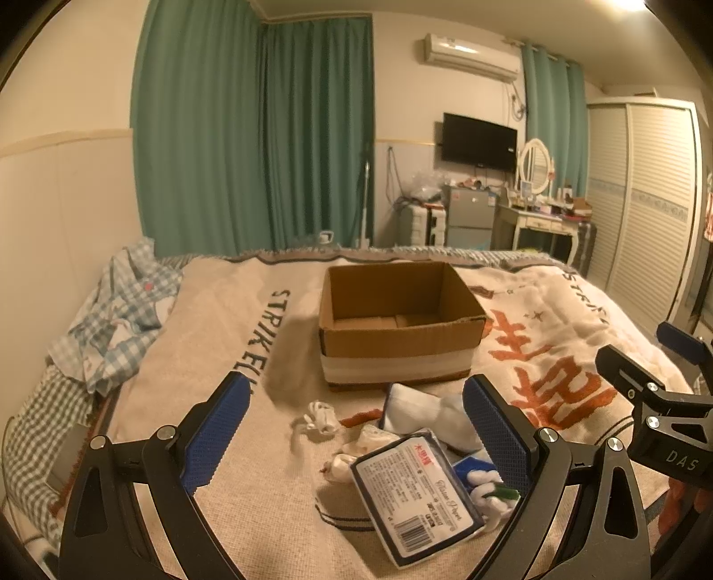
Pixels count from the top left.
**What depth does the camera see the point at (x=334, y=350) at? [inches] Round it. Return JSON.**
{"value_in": 13}

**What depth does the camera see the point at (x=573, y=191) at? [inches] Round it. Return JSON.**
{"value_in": 76}

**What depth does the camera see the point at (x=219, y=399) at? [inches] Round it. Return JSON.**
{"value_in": 3}

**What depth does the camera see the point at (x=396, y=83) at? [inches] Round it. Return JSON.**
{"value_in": 68}

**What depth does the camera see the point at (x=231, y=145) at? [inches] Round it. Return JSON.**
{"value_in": 55}

